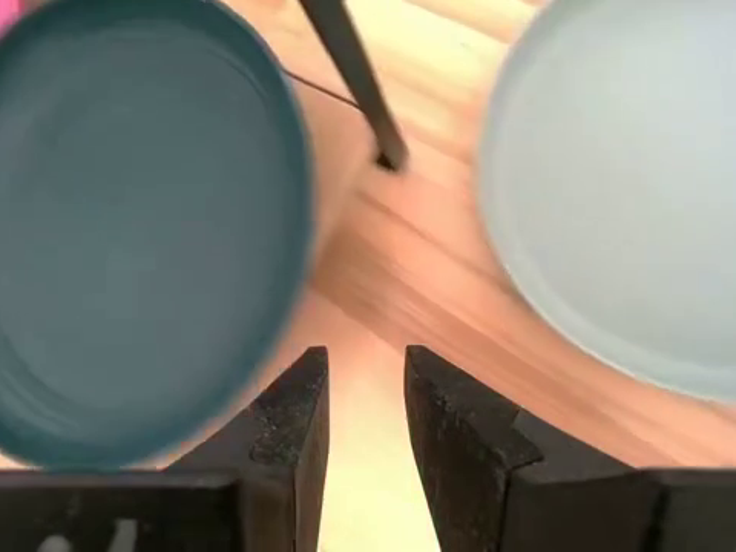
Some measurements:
hand lined up w/ the teal plate near [106, 230] to within 2 in? Return a boolean. -> false
hand lined up w/ the light blue plate near [666, 184] to within 2 in? Return a boolean. -> false
how far ahead along the gripper direction is the teal plate near [106, 230] -> 4.2 in
Report the distance the light blue plate near [666, 184] lies ahead of the fingertips along the gripper's heading. -> 4.6 in
